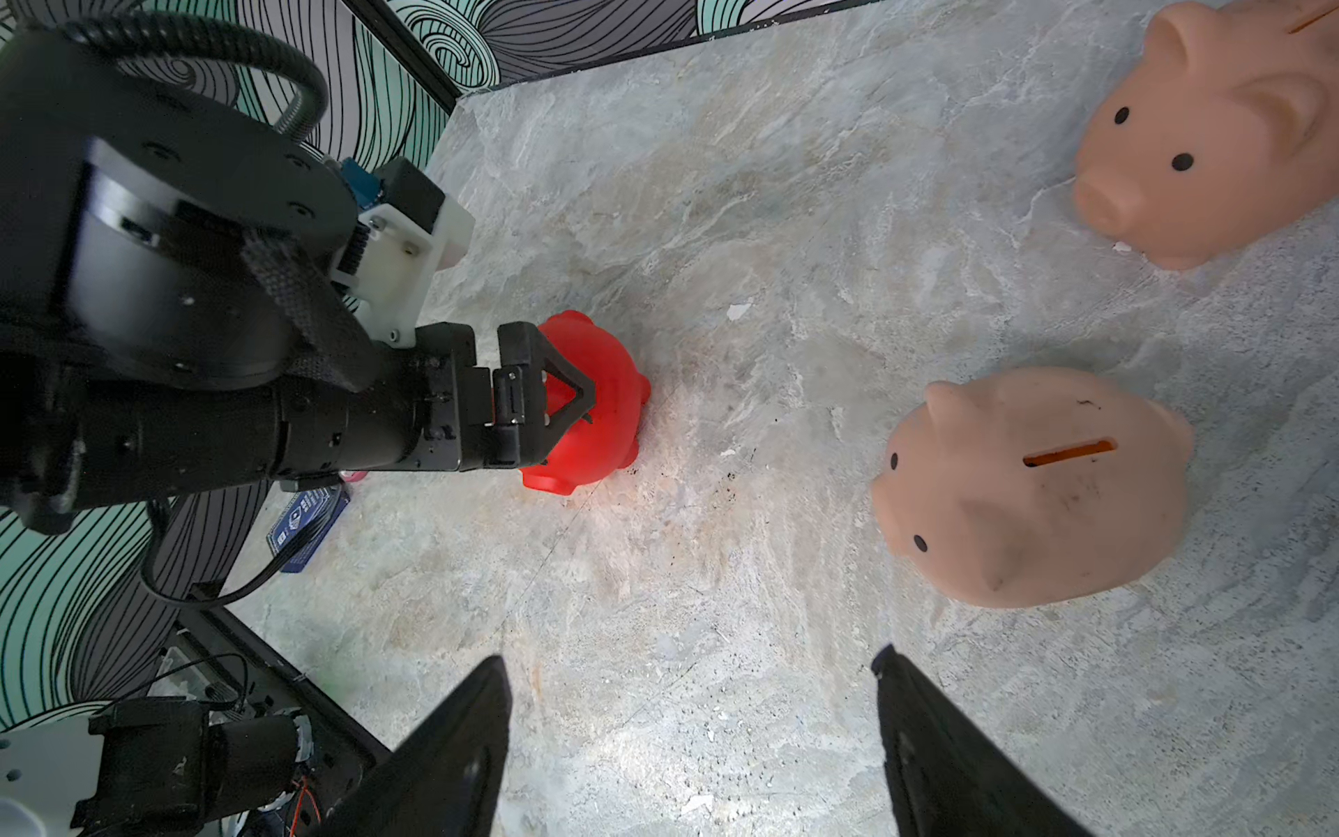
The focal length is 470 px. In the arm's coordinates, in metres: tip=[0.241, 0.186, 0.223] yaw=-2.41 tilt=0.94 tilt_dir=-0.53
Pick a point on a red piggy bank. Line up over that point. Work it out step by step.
Red piggy bank: pixel (597, 448)
Spot straight below the gripper: (827, 653)
Error right in the picture ≈ -0.136 m
Error up in the picture ≈ 0.119 m
Picture right, in the arm's axes = (cos(yaw), sin(yaw)) = (cos(-2.41), sin(-2.41)) = (-0.744, -0.668)
Picture up, in the arm's axes = (-sin(yaw), cos(yaw)) = (0.668, -0.744)
Move = error right × picture right + error up × picture up = -0.136 × (-0.744, -0.668) + 0.119 × (0.668, -0.744) = (0.181, 0.002) m
Target = tip + move = (0.241, 0.186) + (0.181, 0.002) = (0.422, 0.188) m
Distance to move = √(0.181² + 0.002²) = 0.181 m
Lined up to begin with (within 0.02 m)? 0.181 ≥ 0.02, so no
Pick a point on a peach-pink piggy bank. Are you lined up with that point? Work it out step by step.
Peach-pink piggy bank: pixel (1029, 486)
Spot straight below the gripper: (827, 653)
Error right in the picture ≈ 0.097 m
Error up in the picture ≈ 0.060 m
Picture right, in the arm's axes = (cos(yaw), sin(yaw)) = (cos(-2.41), sin(-2.41)) = (-0.744, -0.668)
Picture up, in the arm's axes = (-sin(yaw), cos(yaw)) = (0.668, -0.744)
Move = error right × picture right + error up × picture up = 0.097 × (-0.744, -0.668) + 0.060 × (0.668, -0.744) = (-0.032, -0.109) m
Target = tip + move = (0.241, 0.186) + (-0.032, -0.109) = (0.209, 0.077) m
Distance to move = √((-0.032)² + (-0.109)²) = 0.114 m
Lined up (within 0.02 m)? 0.114 ≥ 0.02, so no
